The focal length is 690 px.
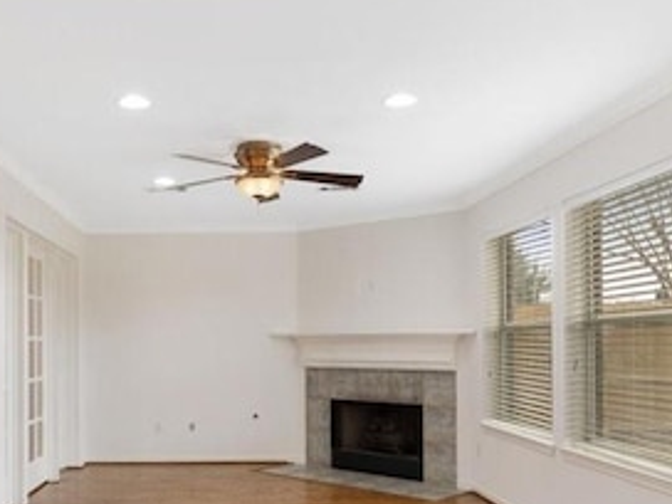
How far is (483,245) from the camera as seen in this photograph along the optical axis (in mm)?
5827

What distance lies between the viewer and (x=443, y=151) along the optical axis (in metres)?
4.69

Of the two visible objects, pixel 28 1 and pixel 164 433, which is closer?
pixel 28 1

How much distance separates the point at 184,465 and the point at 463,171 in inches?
151

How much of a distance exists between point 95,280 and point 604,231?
4675 mm

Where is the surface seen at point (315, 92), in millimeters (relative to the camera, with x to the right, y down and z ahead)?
(-136, -749, 3482)

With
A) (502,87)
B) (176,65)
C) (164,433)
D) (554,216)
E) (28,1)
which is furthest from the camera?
(164,433)

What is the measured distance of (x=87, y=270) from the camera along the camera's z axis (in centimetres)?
679

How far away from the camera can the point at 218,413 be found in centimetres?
688

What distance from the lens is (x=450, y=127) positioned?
4188 millimetres

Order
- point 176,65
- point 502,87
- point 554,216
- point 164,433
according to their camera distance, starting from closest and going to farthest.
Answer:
point 176,65
point 502,87
point 554,216
point 164,433

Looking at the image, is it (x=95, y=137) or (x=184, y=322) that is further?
(x=184, y=322)

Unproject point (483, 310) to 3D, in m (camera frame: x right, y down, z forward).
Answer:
(1.10, 0.50, 5.80)

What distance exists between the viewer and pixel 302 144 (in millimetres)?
4027

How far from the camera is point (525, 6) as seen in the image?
2802mm

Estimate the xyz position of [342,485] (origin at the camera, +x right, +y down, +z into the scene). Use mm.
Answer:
(26, 2046, 5934)

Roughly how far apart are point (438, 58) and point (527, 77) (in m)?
0.53

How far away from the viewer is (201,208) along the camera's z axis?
20.3 ft

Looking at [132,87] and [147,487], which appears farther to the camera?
[147,487]

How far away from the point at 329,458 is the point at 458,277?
2.20 meters

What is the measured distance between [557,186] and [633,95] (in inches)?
38.3

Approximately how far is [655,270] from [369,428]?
3554 millimetres

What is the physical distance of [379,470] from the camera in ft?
21.3
